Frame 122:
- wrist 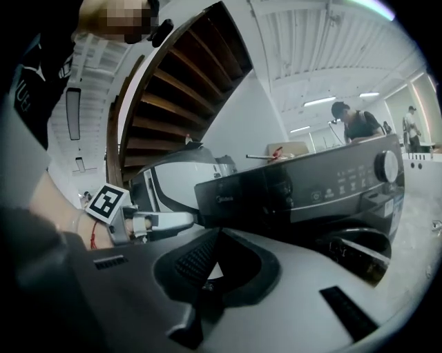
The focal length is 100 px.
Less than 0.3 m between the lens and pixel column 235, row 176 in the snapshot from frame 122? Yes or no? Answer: Yes.
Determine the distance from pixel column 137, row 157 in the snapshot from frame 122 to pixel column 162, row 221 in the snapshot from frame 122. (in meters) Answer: ~1.568 m.
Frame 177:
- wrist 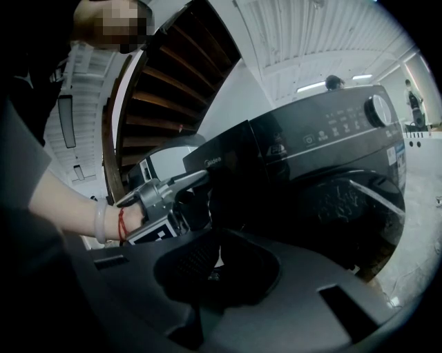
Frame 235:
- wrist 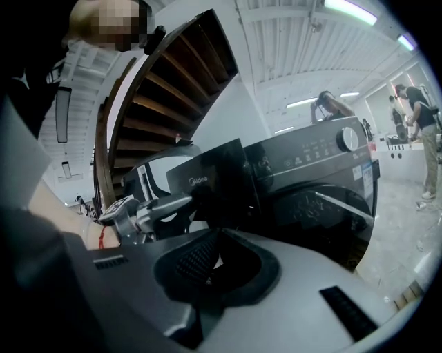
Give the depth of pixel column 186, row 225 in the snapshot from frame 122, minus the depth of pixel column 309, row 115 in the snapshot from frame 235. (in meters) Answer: -3.010 m.
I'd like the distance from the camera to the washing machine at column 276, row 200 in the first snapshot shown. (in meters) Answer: ~0.185 m.
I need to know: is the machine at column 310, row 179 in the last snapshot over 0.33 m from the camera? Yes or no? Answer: No.
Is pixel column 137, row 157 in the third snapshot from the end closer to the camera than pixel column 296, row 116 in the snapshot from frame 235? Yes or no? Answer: Yes.
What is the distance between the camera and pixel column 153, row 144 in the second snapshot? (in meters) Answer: ~1.290 m.
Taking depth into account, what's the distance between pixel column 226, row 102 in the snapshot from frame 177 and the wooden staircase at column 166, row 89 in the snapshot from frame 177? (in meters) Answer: ~0.970 m.
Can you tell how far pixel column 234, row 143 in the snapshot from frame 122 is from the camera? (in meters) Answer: ~1.674 m.
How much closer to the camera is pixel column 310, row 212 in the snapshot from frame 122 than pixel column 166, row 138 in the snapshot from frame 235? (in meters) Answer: 1.310 m.
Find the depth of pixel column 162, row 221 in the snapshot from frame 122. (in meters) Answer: ~0.155 m.
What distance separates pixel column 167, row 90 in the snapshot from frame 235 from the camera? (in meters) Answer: ~0.921 m.
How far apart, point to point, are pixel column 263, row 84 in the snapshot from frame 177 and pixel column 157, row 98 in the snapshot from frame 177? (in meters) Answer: ~2.591 m.
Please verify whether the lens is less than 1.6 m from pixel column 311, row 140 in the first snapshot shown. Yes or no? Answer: No.
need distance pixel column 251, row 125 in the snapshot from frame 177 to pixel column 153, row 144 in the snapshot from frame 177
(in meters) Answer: ~1.575 m.
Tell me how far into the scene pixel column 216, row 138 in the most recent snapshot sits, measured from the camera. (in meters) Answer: ~1.766 m.
